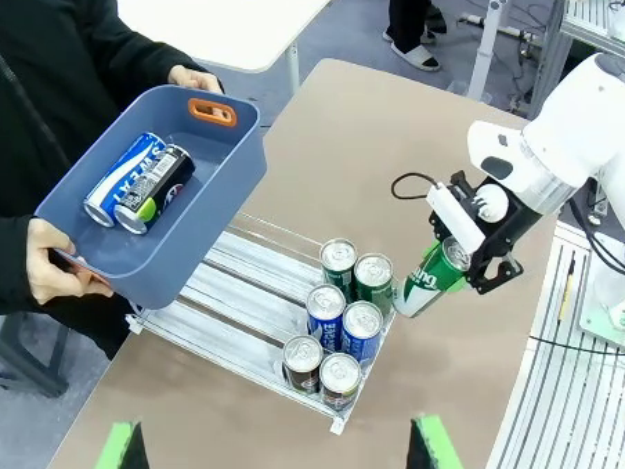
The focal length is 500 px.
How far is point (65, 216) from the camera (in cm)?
59.1
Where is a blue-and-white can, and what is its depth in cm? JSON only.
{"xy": [140, 158], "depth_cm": 61.0}
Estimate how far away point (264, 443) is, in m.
0.695
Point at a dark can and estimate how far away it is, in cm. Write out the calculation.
Position in the image: (158, 186)
Edges: (124, 227), (186, 151)
Size in pixels = sqrt((186 - 124)^2 + (227 - 151)^2) = 98 px
Real size ≈ 12.4 cm
Depth = focal length * real size / size in pixels = 500 * 12.4 / 98 = 63.3 cm
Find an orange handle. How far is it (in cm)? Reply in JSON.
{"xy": [219, 114], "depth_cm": 63.7}
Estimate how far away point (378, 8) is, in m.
2.669
